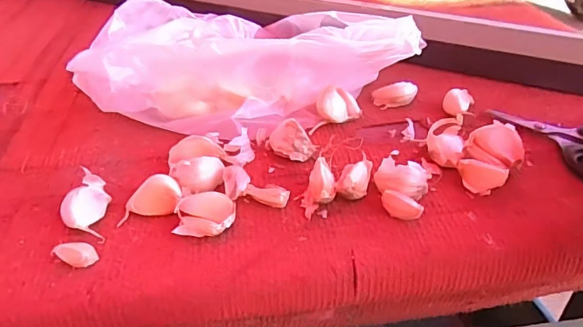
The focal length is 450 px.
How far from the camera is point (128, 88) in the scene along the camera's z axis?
0.302m

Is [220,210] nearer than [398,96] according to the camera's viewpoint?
Yes

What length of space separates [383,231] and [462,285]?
0.051 meters

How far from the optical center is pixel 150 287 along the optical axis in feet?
0.765

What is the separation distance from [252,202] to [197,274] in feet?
0.193

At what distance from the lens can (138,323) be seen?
0.763 ft

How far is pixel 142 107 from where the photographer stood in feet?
1.062

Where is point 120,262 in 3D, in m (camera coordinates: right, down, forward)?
(-0.090, 0.052, 0.240)

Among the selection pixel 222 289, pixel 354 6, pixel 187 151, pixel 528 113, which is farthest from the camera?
pixel 354 6

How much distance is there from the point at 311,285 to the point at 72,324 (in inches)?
4.81

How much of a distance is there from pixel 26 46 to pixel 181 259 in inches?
14.06

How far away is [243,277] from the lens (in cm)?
23.0

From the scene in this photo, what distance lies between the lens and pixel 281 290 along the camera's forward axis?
0.767ft

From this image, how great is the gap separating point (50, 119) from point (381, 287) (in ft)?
0.925

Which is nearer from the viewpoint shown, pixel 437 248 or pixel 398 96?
pixel 437 248

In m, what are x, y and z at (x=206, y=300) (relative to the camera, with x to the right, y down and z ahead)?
(-0.043, 0.070, 0.232)

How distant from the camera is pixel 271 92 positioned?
336 mm

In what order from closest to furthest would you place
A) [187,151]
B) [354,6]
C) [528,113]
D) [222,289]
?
1. [222,289]
2. [187,151]
3. [528,113]
4. [354,6]

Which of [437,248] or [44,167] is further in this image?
[44,167]

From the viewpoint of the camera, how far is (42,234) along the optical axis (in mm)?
257

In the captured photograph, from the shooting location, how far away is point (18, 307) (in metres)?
0.229

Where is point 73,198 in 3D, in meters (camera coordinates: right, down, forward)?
(-0.122, 0.020, 0.255)

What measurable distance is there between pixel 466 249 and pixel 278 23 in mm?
291
